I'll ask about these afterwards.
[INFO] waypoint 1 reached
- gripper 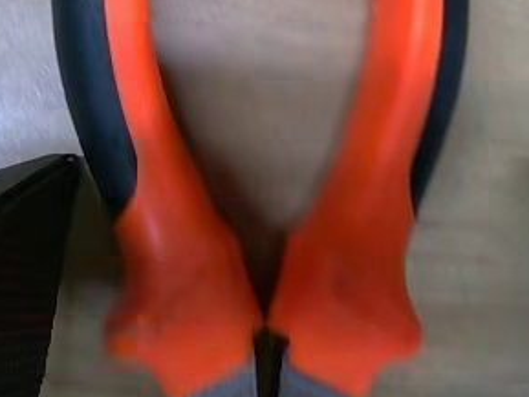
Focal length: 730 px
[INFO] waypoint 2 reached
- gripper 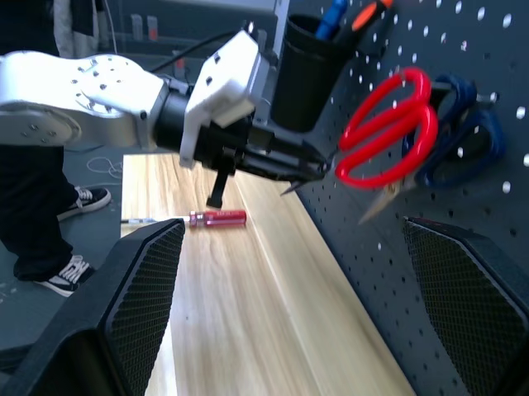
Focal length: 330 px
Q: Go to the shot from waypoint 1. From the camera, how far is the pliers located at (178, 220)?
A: 3.6 in
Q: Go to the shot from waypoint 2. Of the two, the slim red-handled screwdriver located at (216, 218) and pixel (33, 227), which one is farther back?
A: pixel (33, 227)
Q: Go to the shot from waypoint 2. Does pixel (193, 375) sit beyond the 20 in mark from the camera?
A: nope
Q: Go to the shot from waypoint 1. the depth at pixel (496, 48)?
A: 4.6 in
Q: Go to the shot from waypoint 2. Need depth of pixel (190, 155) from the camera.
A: 9.4 in
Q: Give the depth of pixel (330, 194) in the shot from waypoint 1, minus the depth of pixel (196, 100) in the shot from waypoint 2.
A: -4.2 in
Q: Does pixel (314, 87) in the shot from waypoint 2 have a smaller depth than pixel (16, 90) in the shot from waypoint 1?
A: nope
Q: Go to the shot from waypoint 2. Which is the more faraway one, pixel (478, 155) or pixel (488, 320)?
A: pixel (478, 155)
